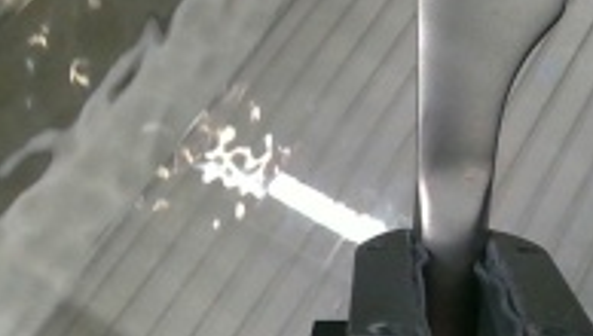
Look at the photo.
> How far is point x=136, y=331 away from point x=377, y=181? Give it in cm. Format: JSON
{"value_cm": 7.8}
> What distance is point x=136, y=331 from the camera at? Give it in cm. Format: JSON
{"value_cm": 18.2}
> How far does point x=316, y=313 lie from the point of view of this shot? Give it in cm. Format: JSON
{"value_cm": 17.6}
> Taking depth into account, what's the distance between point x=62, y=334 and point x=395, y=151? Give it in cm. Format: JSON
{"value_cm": 10.6}
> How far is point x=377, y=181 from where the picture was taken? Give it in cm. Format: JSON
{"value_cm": 19.1}
